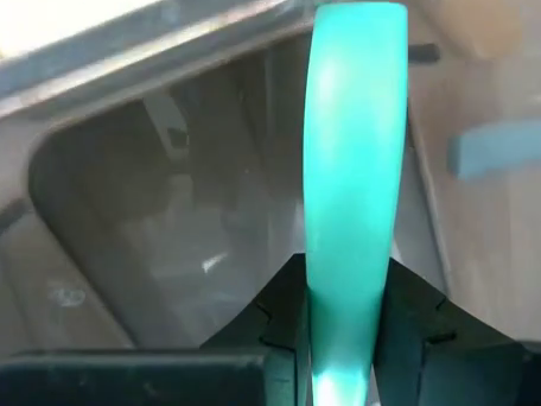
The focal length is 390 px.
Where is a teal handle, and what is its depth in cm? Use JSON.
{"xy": [356, 96], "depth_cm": 6.1}
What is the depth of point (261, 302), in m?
0.07
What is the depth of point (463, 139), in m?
0.14
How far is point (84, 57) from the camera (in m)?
0.11
